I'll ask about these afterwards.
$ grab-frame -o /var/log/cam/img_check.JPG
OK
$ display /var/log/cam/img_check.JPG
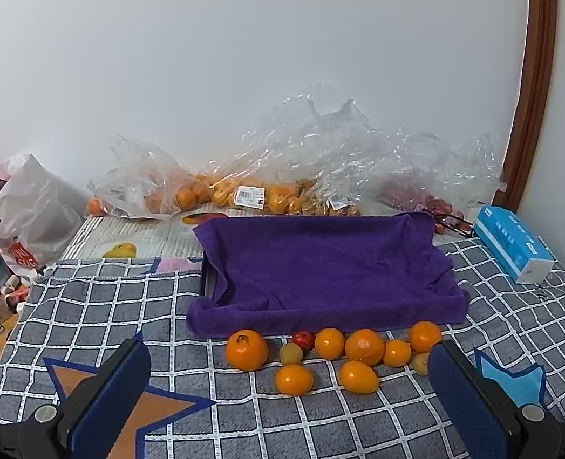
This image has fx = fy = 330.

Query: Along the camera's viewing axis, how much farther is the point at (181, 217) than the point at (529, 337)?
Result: Depth difference is 22.8 cm.
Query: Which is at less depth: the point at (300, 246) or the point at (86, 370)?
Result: The closer one is the point at (86, 370).
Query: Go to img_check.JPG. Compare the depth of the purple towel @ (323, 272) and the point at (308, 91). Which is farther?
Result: Probably the point at (308, 91).
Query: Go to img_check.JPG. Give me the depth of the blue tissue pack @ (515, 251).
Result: The camera is 44.5 cm from the blue tissue pack @ (515, 251).
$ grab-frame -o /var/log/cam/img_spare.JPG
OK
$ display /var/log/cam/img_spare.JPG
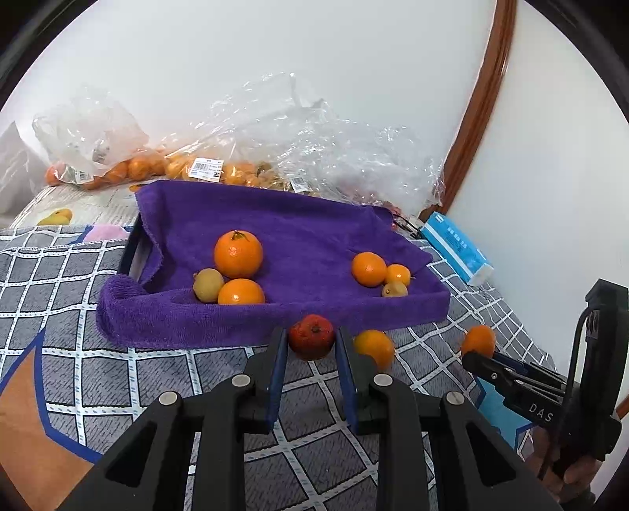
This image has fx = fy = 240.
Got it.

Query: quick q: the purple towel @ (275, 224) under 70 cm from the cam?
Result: yes
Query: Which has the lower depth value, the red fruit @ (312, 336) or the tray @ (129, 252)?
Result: The red fruit is closer to the camera.
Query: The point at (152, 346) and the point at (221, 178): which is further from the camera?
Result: the point at (221, 178)
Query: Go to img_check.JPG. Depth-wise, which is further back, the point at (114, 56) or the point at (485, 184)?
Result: I'd go with the point at (485, 184).
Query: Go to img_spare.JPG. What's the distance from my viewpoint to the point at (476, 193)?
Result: About 55.9 cm from the camera.
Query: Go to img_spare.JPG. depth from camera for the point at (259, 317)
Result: 14.8 cm.
